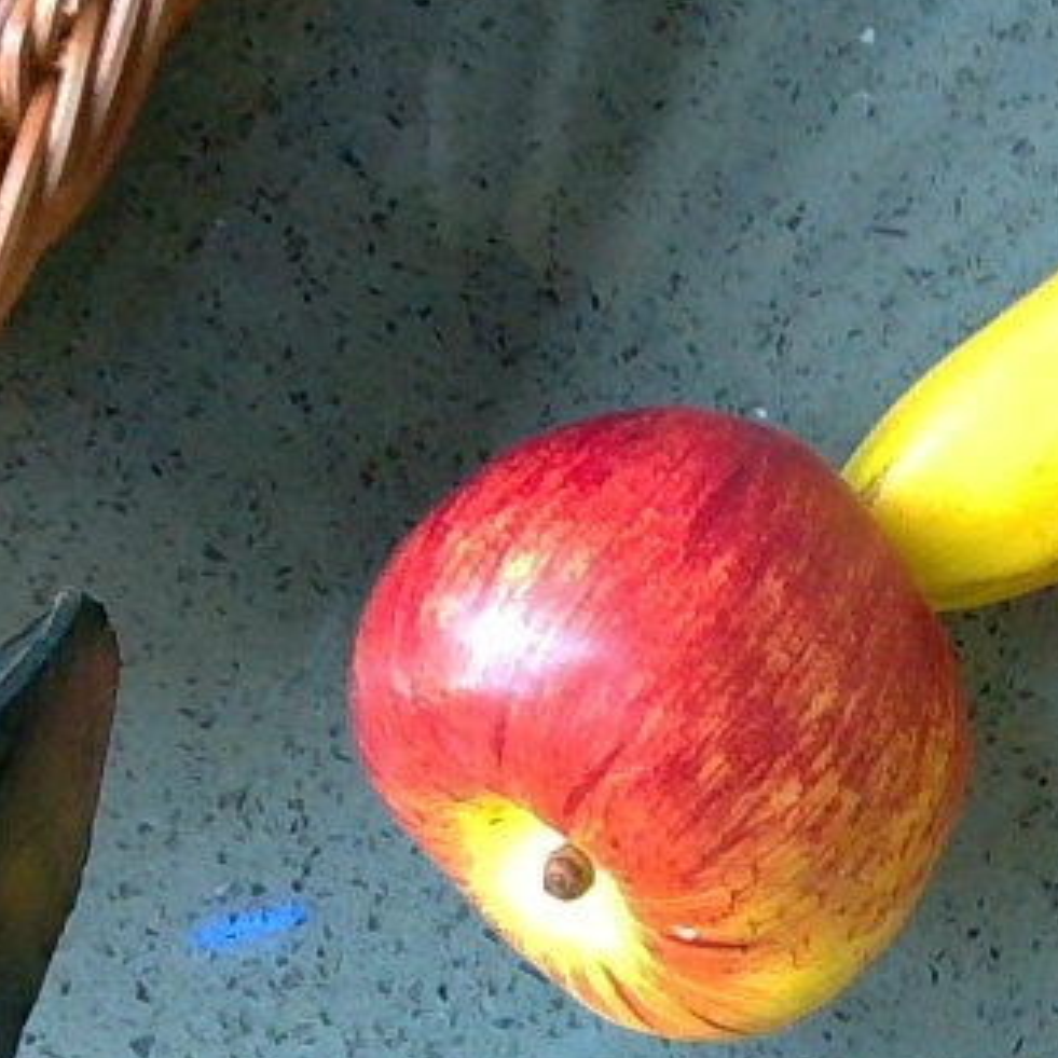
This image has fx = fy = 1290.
grip width for the apple at <658, 700>	69 mm.
depth of the apple at <658, 700>	130 mm.
